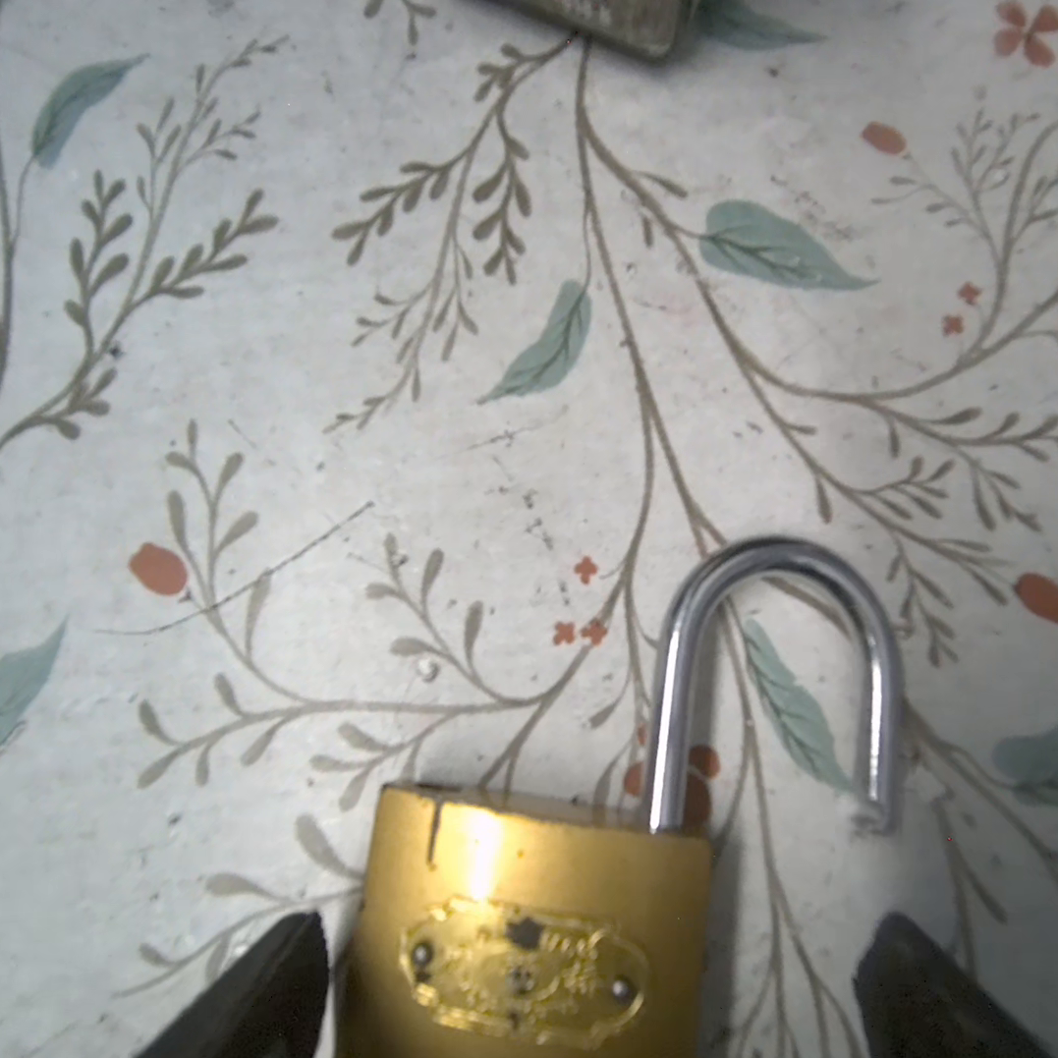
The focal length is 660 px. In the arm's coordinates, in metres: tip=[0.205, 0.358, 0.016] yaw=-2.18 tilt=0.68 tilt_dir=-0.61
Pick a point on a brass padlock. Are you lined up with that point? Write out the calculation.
Brass padlock: pixel (523, 979)
Spot straight below the gripper: (590, 951)
Gap right in the picture: about -0.009 m
Gap up in the picture: about 0.000 m
Picture right, in the arm's axes = (cos(yaw), sin(yaw)) = (cos(-2.18), sin(-2.18)) = (-0.572, -0.820)
Picture up, in the arm's axes = (-sin(yaw), cos(yaw)) = (0.820, -0.572)
Move = gap right * picture right + gap up * picture up = -0.009 * (-0.572, -0.820) + 0.000 * (0.820, -0.572) = (0.005, 0.007) m
Target = tip + move = (0.205, 0.358) + (0.005, 0.007) = (0.210, 0.365) m
Length of the move = sqrt(0.005^2 + 0.007^2) = 0.009 m
Lined up (within 0.02 m)? 0.009 < 0.02, so yes
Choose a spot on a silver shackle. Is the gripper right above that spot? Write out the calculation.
Silver shackle: pixel (771, 554)
Spot straight below the gripper: (590, 951)
Gap right in the picture: about 0.030 m
Gap up in the picture: about 0.055 m
Picture right, in the arm's axes = (cos(yaw), sin(yaw)) = (cos(-2.18), sin(-2.18)) = (-0.572, -0.820)
Picture up, in the arm's axes = (-sin(yaw), cos(yaw)) = (0.820, -0.572)
Move = gap right * picture right + gap up * picture up = 0.030 * (-0.572, -0.820) + 0.055 * (0.820, -0.572) = (0.028, -0.056) m
Target = tip + move = (0.205, 0.358) + (0.028, -0.056) = (0.233, 0.302) m
Length of the move = sqrt(0.028^2 + (-0.056)^2) = 0.063 m
Lined up (within 0.02 m)? 0.063 >= 0.02, so no
